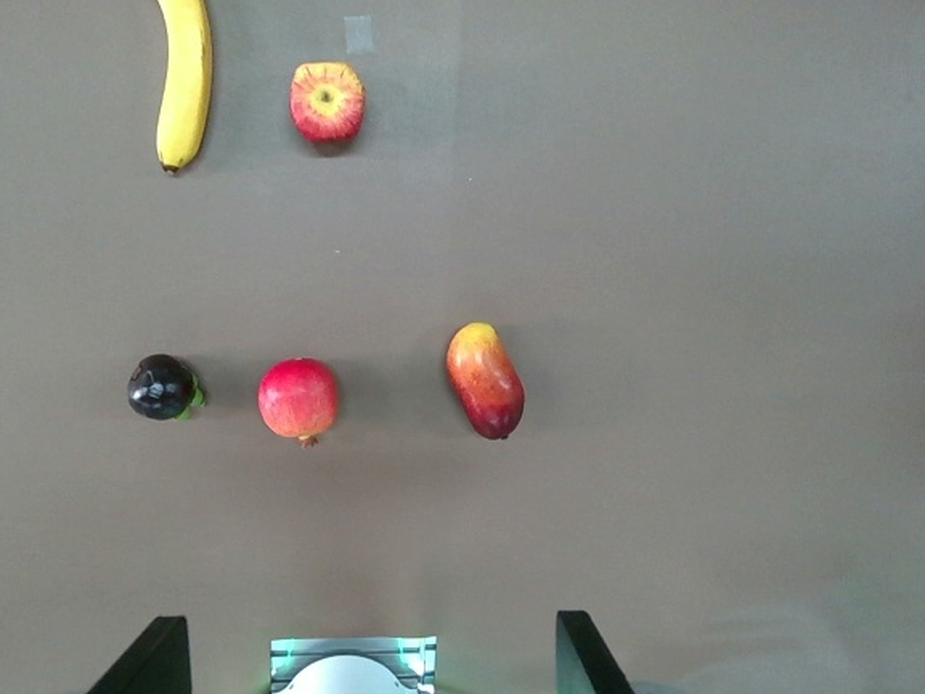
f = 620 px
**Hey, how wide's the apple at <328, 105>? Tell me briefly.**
63 mm

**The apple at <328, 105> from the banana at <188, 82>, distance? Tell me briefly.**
124 mm or so.

